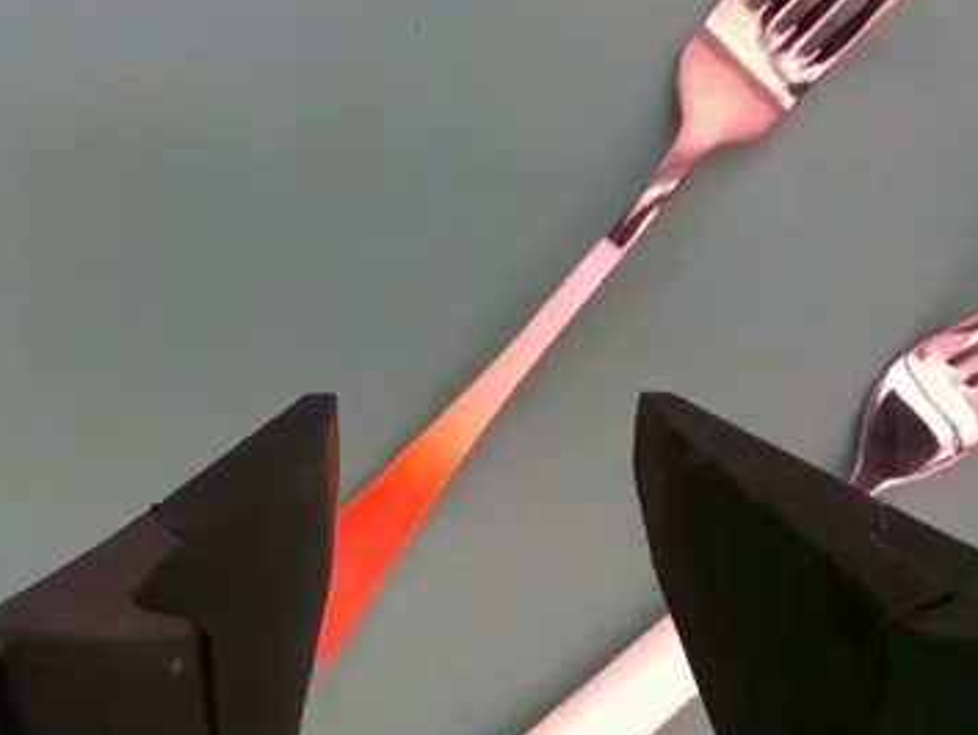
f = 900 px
The red-orange-handled fork located at [653, 211] is placed, relative to the white-handled fork located at [926, 418], to the left in this shot.
The white-handled fork located at [926, 418] is the target; the vertical direction the red-orange-handled fork located at [653, 211] needs to travel in the image is down.
